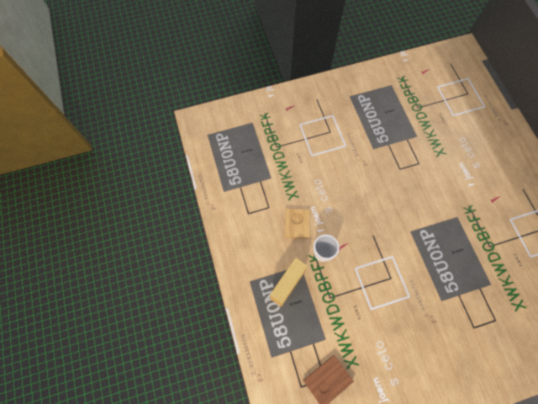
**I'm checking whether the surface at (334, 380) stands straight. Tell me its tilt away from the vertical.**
90°.

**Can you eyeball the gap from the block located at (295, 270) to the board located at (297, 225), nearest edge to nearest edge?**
6 cm.

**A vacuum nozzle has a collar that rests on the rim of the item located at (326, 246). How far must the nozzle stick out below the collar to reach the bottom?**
6 cm.

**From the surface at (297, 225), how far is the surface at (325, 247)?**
8 cm.

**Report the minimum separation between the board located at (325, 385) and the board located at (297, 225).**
25 cm.

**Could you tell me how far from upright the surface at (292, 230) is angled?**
90°.

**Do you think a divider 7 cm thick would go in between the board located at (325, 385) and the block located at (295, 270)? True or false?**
True.

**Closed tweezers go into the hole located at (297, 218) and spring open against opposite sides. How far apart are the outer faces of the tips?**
3 cm.

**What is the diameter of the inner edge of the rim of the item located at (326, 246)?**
5 cm.

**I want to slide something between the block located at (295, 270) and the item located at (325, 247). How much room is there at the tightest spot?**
3 cm.

